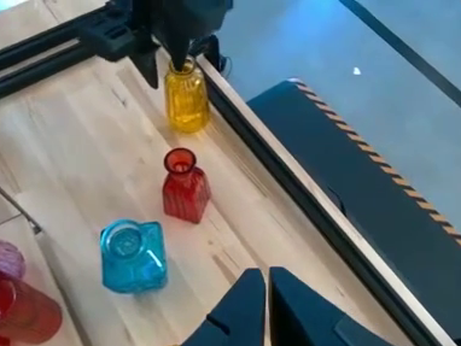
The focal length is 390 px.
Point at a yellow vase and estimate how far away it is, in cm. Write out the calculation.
Position in the image: (187, 101)
Opposite edges: (165, 97), (207, 93)
Size in pixels = sqrt((207 - 165)^2 + (97 - 93)^2) = 42 px
Actual size: about 5.9 cm
Distance = focal length * actual size / size in pixels = 390 * 5.9 / 42 = 54.8 cm
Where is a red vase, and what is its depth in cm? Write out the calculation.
Position in the image: (187, 187)
Opposite edges: (163, 185), (209, 185)
Size in pixels = 209 - 163 = 46 px
Actual size: about 5.9 cm
Distance = focal length * actual size / size in pixels = 390 * 5.9 / 46 = 50.0 cm
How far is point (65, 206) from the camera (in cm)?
53.8
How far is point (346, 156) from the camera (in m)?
1.573
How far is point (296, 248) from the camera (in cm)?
52.3
